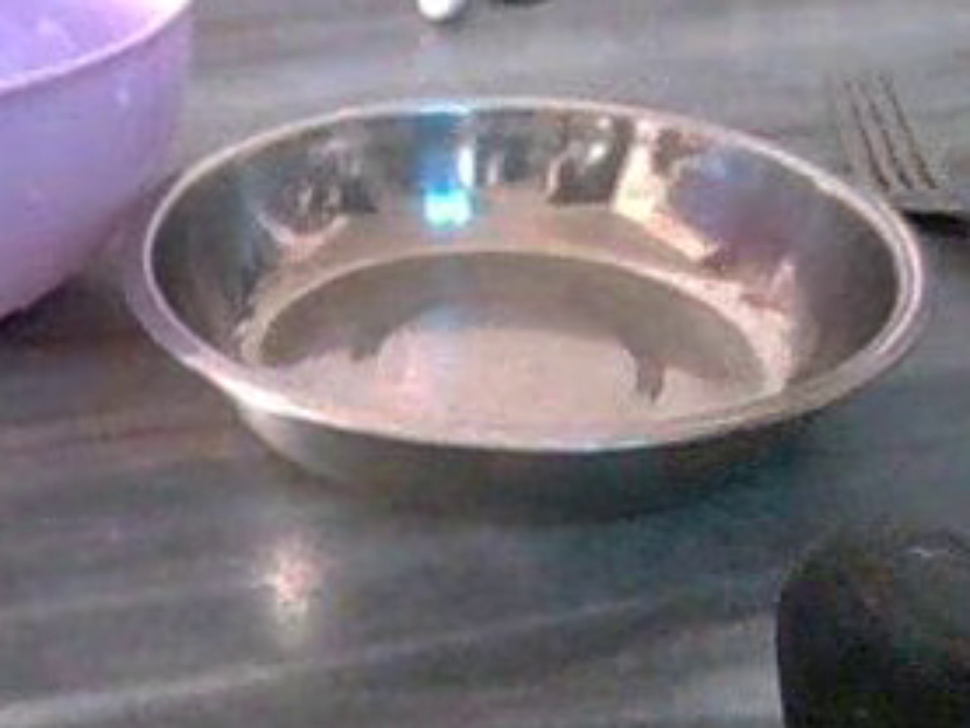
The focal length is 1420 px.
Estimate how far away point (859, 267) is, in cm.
26.8
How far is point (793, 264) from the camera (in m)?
0.281
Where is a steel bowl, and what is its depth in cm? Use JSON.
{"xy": [530, 299], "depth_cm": 29.2}
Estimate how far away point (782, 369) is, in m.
0.269
